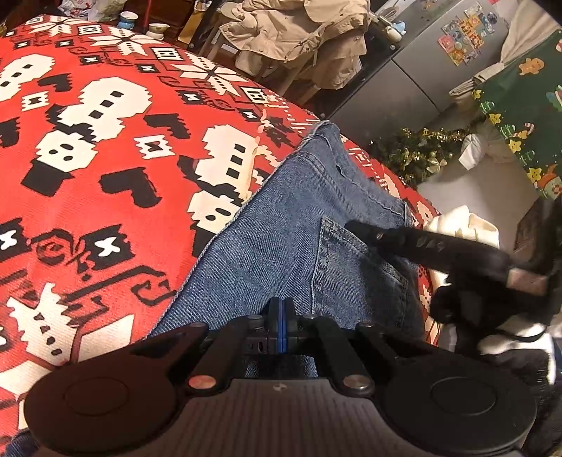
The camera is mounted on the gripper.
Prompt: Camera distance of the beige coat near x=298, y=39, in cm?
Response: I'd estimate 67.8cm.

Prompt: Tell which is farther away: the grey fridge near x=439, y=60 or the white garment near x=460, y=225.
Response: It's the grey fridge.

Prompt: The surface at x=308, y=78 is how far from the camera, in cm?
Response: Close to 94.8cm.

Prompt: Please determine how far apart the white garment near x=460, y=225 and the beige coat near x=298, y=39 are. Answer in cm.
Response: Roughly 77.2cm in a straight line.

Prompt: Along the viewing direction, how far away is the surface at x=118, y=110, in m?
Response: Approximately 0.166m.

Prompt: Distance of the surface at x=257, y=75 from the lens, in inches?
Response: I'd say 49.1in.

